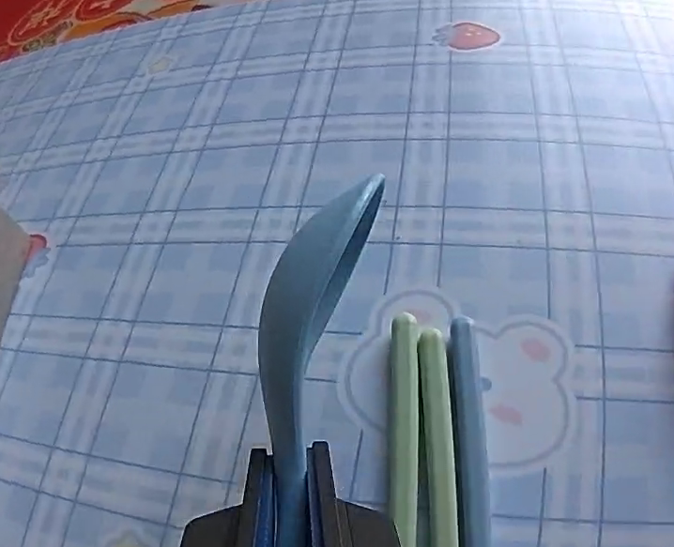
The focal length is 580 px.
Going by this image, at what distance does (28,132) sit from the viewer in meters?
0.289

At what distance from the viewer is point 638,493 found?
0.129 m

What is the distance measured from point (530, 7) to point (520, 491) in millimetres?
230

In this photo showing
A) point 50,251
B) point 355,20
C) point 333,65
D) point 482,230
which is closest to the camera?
point 482,230

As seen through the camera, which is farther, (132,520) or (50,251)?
(50,251)

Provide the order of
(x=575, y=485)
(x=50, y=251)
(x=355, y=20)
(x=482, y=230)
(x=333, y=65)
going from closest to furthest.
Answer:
(x=575, y=485) → (x=482, y=230) → (x=50, y=251) → (x=333, y=65) → (x=355, y=20)

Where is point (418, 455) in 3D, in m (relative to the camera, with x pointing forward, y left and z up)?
(0.145, -0.022, -0.047)

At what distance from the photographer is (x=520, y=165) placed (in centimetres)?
19.9

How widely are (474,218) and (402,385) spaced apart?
0.066 meters

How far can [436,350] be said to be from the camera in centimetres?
15.8

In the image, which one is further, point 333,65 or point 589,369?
point 333,65

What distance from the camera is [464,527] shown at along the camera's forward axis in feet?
0.426

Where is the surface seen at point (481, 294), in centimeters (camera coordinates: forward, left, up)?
(17.3, -4.4, -0.6)

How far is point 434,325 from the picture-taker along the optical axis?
0.559 ft

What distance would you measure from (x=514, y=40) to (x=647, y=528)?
0.208 m

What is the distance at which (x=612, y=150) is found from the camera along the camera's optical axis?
0.642ft

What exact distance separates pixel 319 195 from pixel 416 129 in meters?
0.047

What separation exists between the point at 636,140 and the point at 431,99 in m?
0.084

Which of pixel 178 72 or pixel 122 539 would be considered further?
pixel 178 72

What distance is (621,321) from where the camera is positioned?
158 mm

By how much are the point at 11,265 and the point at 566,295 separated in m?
0.209

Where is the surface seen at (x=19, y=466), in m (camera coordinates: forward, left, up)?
(0.169, 0.108, -0.065)

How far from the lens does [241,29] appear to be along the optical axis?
0.295 metres
